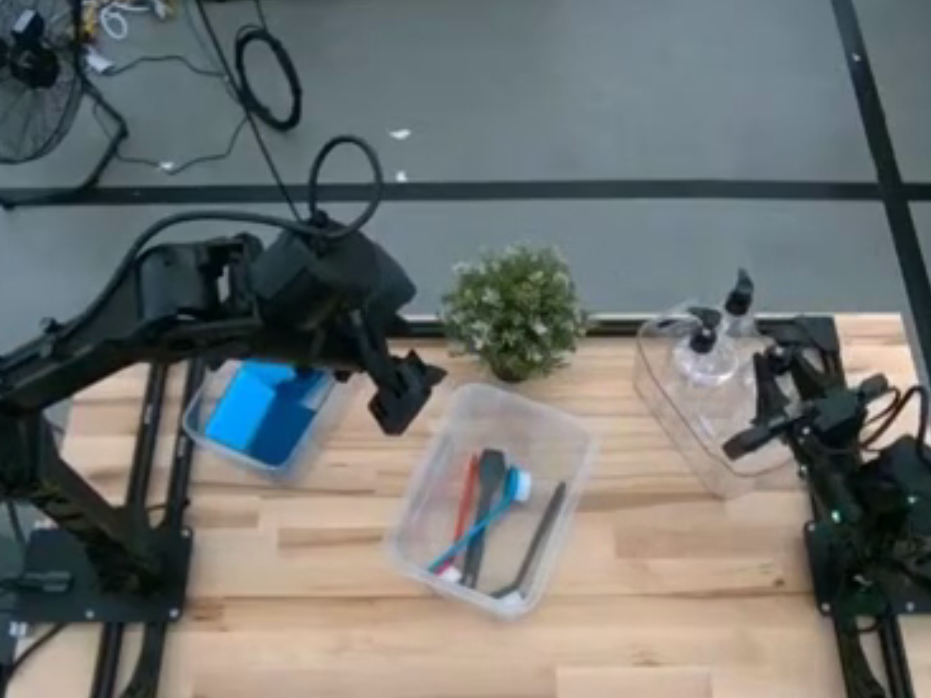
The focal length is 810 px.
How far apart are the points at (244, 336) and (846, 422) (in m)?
0.578
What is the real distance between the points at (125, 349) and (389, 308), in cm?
19.9
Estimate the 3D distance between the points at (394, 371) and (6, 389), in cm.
28.8
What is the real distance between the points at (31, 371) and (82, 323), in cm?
5.4
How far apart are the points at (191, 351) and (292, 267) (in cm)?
9.5
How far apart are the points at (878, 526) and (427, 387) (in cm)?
52.7
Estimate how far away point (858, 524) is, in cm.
84.6
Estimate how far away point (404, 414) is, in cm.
65.2
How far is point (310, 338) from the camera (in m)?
0.627
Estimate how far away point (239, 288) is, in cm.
56.4
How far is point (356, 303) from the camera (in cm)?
64.3
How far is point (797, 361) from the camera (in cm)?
88.3
